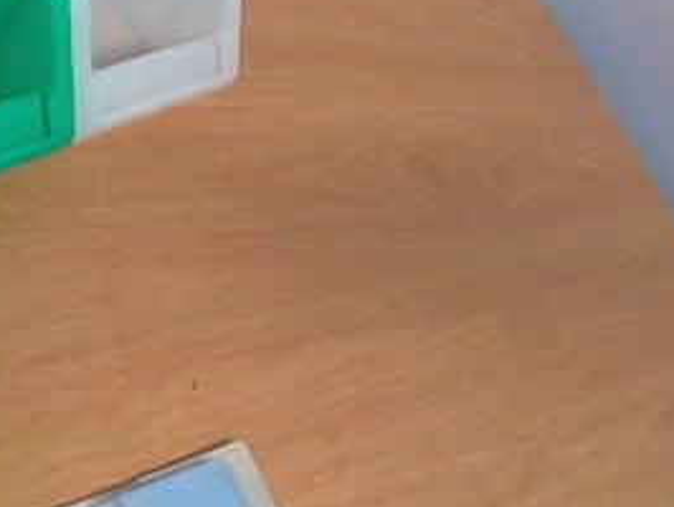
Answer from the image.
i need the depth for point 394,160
Its depth is about 0.625 metres.
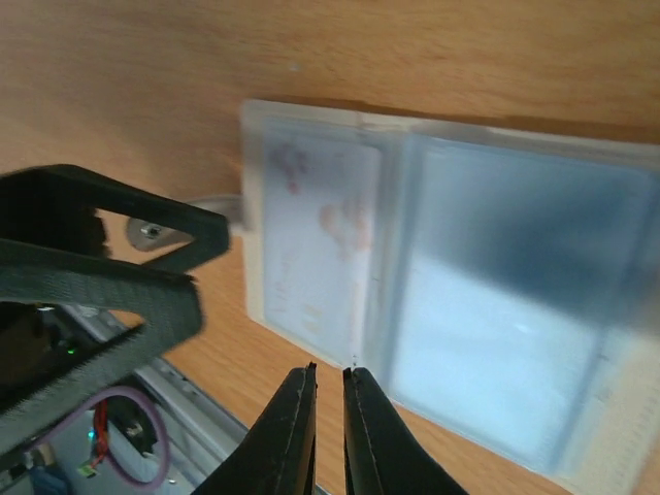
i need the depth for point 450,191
Its depth is about 0.121 metres.
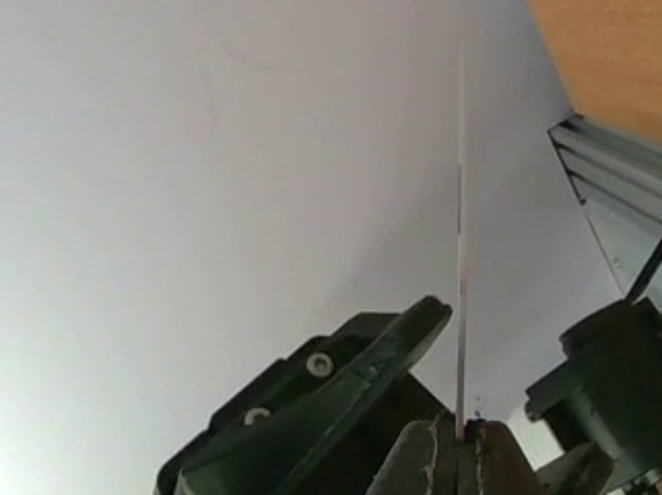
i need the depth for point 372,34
Its depth is about 0.663 metres.
